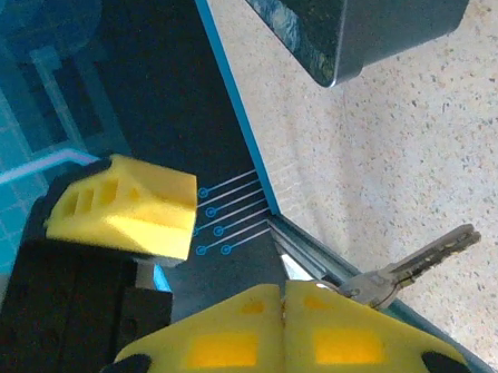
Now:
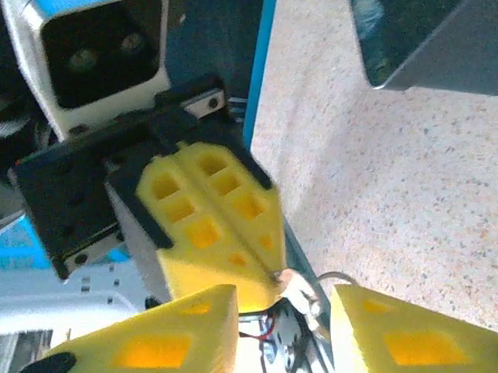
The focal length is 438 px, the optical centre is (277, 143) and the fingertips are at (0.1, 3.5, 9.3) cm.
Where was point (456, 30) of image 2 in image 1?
out of view
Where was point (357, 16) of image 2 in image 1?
[278, 33]
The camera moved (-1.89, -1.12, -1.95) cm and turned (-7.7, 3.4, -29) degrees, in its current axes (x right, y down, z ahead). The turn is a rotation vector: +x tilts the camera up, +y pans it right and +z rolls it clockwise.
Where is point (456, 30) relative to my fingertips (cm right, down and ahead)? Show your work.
Match in image 1: out of view, so can't triangulate
Depth by eye ≈ 16.9 cm
Right of the camera = (x − centre x) × depth / focal length = (456 − 277) × 16.9 / 438 = 6.9 cm
Down from the camera = (y − centre y) × depth / focal length = (30 − 143) × 16.9 / 438 = -4.4 cm
From the fingertips = (right, down, depth) − fingertips = (6.9, -4.4, 16.9) − (0.1, 3.5, 9.3) = (6.8, -7.9, 7.6) cm
Between the fingers? no
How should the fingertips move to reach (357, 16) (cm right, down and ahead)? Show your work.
Match in image 1: (278, 33)
Lens distortion: small
Corrected for the turn = (278, 33) rotated by (7.7, -3.4, 29) degrees = (323, -21)
Disparity in y = -21 − 16 = -37 px
Pixels from centre = -21 − 143 = -164 px
Depth = (focal length × move down − pixels from centre × move ahead) / disparity = (438 × (-1.12) − (-164) × (-1.95)) / (-37) = (-490.56 − 319.8) / (-37) = -810.36 / (-37) = 21.9 cm
Right of the camera = (x − centre x) × depth / focal length = (357 − 277) × 21.9 / 438 = 4.0 cm
Down from the camera = (y − centre y) × depth / focal length = (16 − 143) × 21.9 / 438 = -6.3 cm
From the fingertips = (right, down, depth) − fingertips = (4.0, -6.3, 21.9) − (0.1, 3.5, 9.3) = (3.9, -9.8, 12.6) cm
Between the fingers? no
